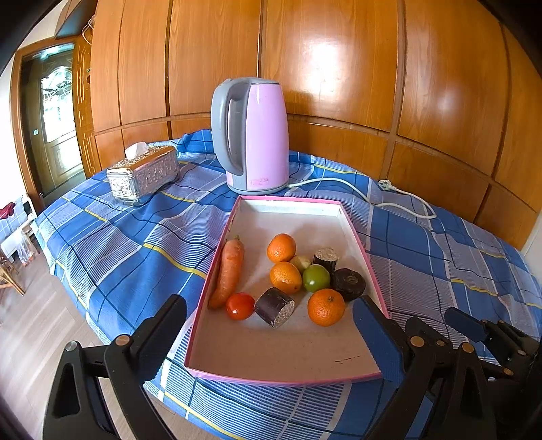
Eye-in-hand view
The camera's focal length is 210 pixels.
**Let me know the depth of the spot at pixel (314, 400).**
Around 13.7 centimeters.

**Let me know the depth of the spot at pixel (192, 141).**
Around 63.9 centimeters.

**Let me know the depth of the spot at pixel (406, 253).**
Around 30.3 centimeters.

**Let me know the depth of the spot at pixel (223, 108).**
Around 27.9 centimeters.

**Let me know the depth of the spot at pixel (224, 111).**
Around 28.2 centimeters.

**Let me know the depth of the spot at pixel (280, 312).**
Around 18.0 centimeters.

